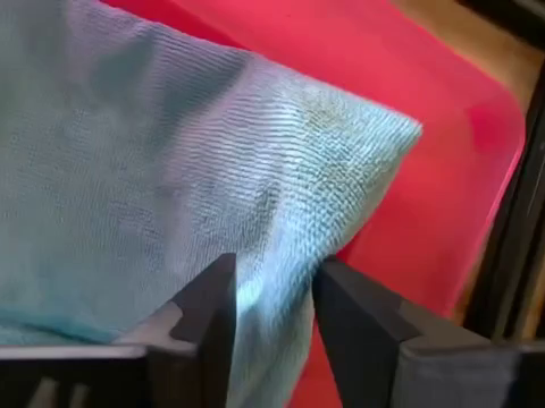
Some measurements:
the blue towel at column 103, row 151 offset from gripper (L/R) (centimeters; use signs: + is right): -7
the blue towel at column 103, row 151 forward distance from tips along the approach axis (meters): 0.06
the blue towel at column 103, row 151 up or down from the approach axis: up
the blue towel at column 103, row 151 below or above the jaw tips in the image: above
